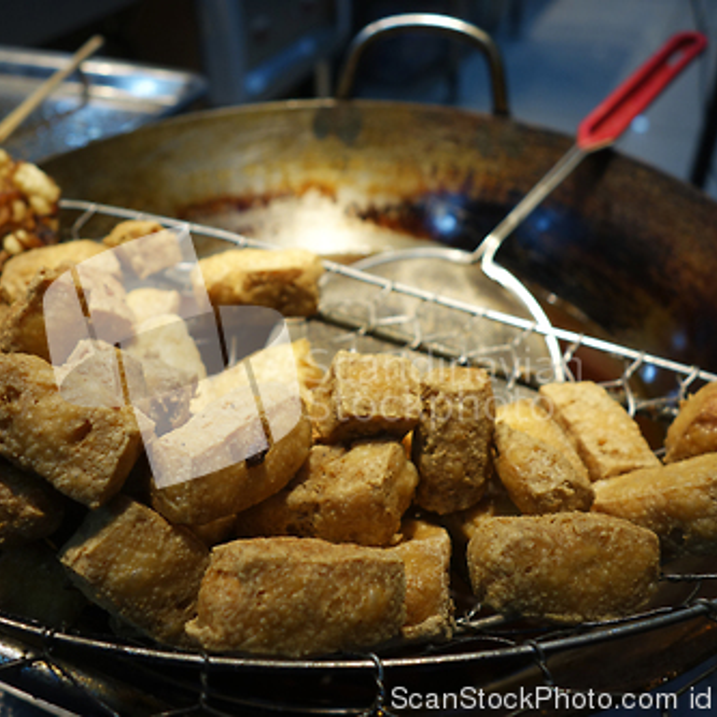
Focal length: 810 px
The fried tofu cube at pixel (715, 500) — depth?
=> 22.0 centimeters
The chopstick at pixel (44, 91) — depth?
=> 46.7 centimeters
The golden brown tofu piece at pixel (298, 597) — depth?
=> 19.7 centimeters
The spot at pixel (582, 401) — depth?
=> 26.8 centimeters
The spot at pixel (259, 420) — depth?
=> 21.6 centimeters
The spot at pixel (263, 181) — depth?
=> 41.5 centimeters
